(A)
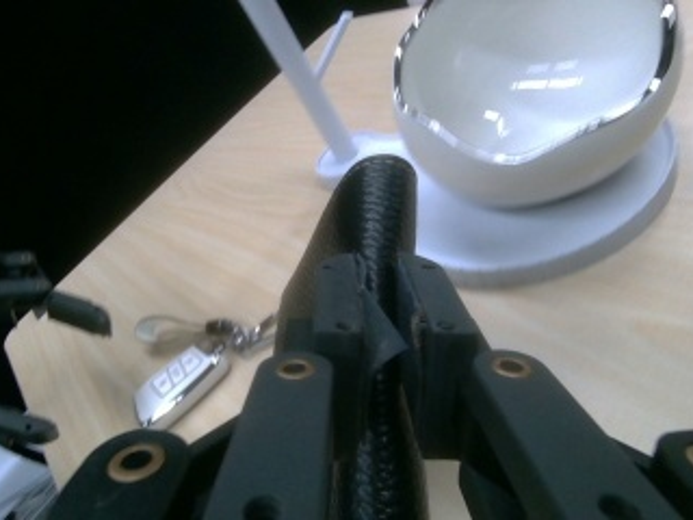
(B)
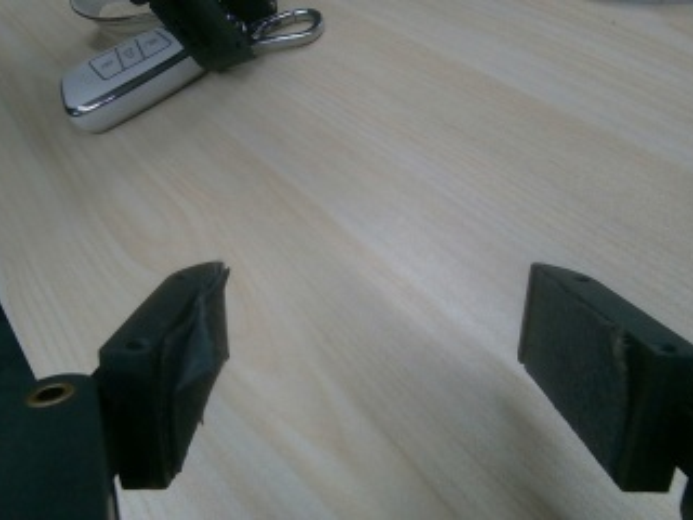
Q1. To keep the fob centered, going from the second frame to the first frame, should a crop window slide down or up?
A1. down

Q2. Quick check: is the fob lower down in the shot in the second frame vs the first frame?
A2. no

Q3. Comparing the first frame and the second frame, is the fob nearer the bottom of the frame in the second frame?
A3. no

